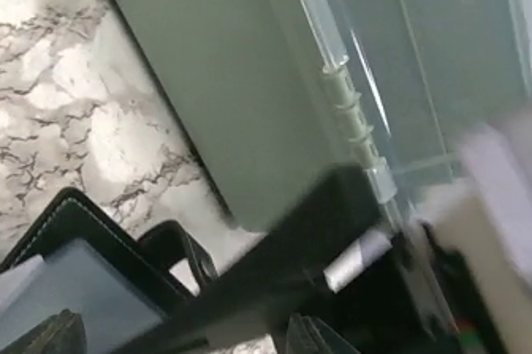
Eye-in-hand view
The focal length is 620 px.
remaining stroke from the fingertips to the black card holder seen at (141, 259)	2.7 inches.
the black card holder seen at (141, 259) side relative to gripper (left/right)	Left.
